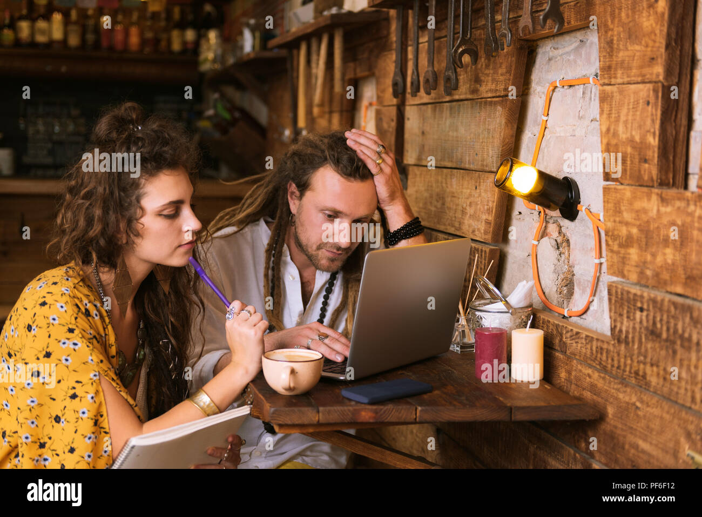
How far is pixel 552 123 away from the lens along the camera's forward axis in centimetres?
169

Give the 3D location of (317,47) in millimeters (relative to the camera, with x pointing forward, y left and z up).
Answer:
(3148, 146, 931)

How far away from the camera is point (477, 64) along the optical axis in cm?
195

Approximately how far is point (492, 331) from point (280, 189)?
0.88m

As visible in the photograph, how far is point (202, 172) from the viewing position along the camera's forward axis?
504 cm

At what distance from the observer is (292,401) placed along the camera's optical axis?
1.34m

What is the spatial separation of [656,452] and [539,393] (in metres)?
0.26

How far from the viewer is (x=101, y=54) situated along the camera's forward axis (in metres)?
4.65

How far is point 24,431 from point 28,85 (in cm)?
420

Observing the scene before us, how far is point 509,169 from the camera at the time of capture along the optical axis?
1548mm

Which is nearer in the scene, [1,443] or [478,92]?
[1,443]

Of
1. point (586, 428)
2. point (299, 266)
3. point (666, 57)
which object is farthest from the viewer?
point (299, 266)

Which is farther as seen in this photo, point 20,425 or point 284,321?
point 284,321

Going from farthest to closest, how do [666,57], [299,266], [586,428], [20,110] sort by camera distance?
[20,110], [299,266], [586,428], [666,57]

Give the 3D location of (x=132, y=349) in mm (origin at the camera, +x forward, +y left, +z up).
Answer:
(1706, 523, -217)

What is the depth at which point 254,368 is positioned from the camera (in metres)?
1.51

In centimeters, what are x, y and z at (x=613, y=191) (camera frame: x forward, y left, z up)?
(137, -50, 13)

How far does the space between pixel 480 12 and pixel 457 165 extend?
42 cm

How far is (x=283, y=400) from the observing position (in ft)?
4.41

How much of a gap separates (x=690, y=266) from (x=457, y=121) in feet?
3.36

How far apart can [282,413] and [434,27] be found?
134cm

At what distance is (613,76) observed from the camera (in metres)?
1.37

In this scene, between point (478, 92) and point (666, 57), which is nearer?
point (666, 57)
